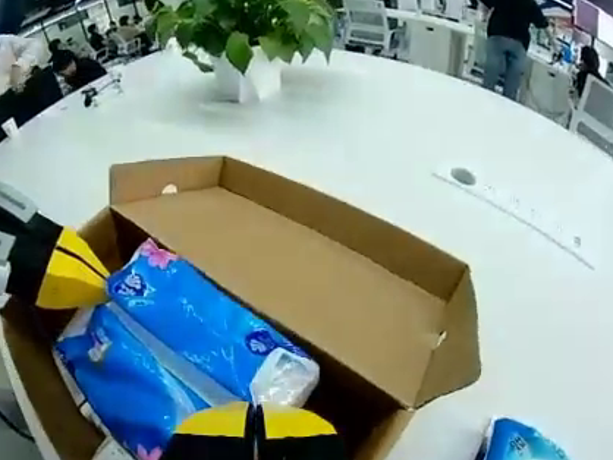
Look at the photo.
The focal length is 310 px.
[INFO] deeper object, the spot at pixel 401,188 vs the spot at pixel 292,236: the spot at pixel 401,188
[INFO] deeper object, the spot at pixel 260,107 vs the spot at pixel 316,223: the spot at pixel 260,107
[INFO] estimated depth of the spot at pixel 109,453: 4.8 inches
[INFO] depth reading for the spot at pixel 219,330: 5.0 inches
